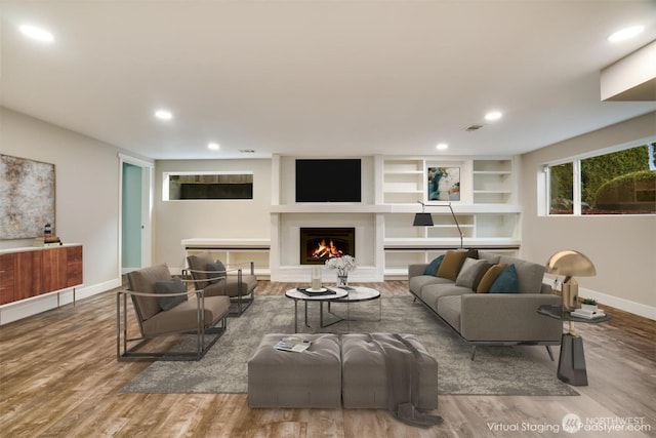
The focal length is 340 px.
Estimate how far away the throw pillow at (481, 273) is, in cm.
395.7
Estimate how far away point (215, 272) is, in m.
4.812
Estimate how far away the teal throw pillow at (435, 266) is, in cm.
500.4
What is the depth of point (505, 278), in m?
3.285
